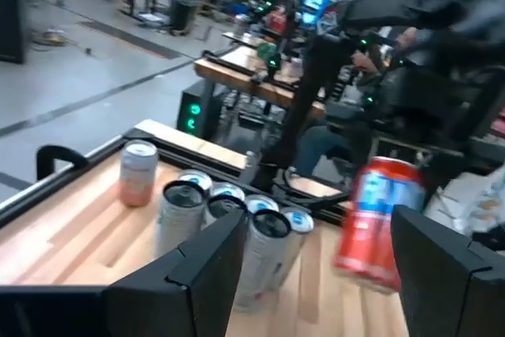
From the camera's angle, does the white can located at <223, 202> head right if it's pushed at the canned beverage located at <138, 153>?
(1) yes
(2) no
2

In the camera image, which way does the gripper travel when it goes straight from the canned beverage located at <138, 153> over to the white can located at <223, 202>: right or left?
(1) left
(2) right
2

